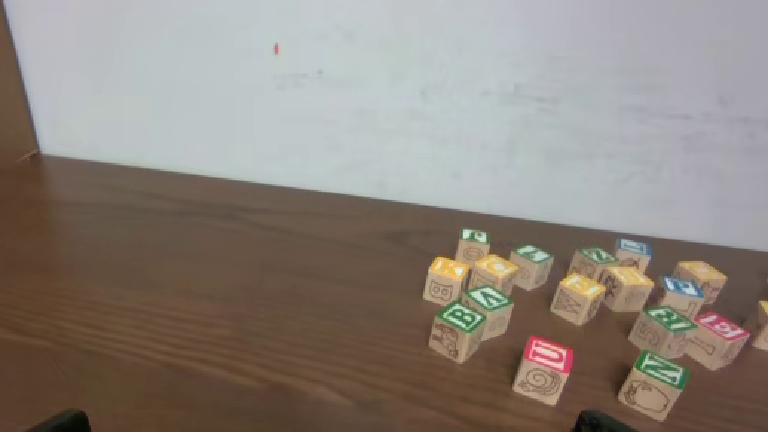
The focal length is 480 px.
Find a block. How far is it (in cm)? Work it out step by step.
Position in the image: (542, 371)
Opposite edges: (534, 398), (554, 343)
Span in pixels = √((554 − 534)² + (398 − 343)²) = 59 px
True span ≈ 4.0 cm
Distance from the camera = focal length × true span / span in pixels = 480 × 4.0 / 59 = 32.5 cm
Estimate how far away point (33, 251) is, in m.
0.463
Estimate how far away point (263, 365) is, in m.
0.350
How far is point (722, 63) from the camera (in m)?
0.483
